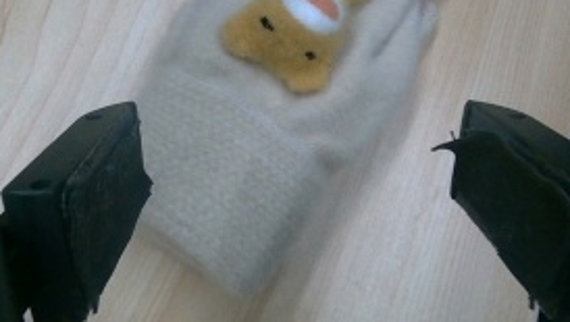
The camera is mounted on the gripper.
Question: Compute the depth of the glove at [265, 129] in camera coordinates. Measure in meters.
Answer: About 0.151 meters.

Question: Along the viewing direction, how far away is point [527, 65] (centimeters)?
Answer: That's 22.3 centimeters.

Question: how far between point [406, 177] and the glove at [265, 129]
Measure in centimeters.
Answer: It comes to 7.7 centimeters.

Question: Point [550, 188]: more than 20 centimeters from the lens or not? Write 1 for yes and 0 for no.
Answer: 0

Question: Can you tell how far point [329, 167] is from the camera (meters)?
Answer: It's 0.162 meters away.

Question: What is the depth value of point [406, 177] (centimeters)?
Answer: It's 19.7 centimeters away.

